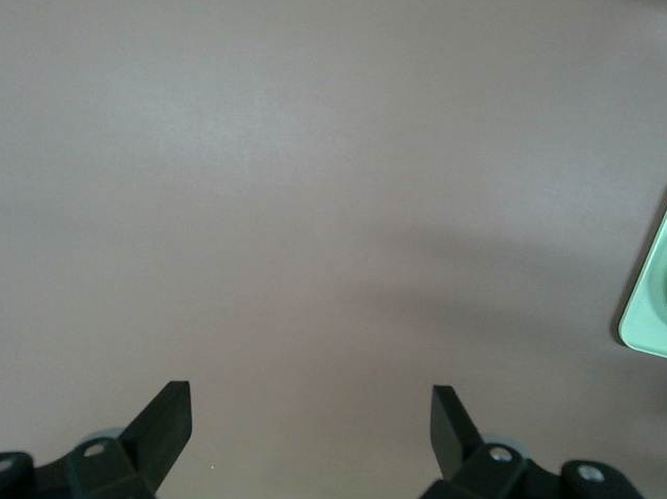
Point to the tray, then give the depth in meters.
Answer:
(647, 318), 0.597 meters

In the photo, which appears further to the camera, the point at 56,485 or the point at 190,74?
the point at 190,74

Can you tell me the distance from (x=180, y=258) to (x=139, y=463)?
529 mm

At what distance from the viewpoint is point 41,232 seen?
611 millimetres

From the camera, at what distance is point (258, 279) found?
61.3 cm

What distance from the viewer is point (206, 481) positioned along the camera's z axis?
0.67m

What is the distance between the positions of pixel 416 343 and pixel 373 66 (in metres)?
0.41

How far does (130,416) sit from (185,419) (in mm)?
617

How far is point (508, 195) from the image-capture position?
58.1 centimetres

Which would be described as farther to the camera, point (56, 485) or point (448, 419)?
point (448, 419)

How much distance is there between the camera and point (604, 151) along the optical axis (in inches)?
22.30

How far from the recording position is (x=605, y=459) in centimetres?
64.3

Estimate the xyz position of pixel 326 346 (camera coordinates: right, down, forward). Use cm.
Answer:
(-1.1, 15.0, 62.7)

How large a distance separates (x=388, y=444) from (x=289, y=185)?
17.27 inches

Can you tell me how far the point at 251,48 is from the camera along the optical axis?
559mm

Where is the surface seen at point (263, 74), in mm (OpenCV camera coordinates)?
(-96, -242, 564)

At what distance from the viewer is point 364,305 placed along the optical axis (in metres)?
0.61
